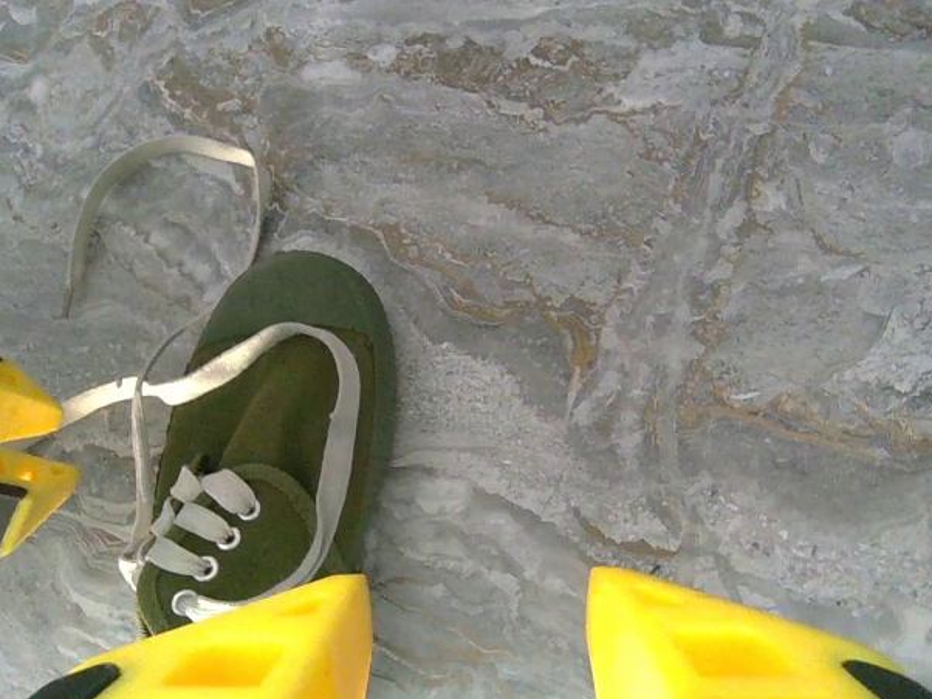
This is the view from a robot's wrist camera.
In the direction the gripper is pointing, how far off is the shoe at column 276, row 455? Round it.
12 centimetres
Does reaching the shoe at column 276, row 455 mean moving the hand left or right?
Left
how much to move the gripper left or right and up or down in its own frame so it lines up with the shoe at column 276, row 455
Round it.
7 centimetres to the left, 5 centimetres down
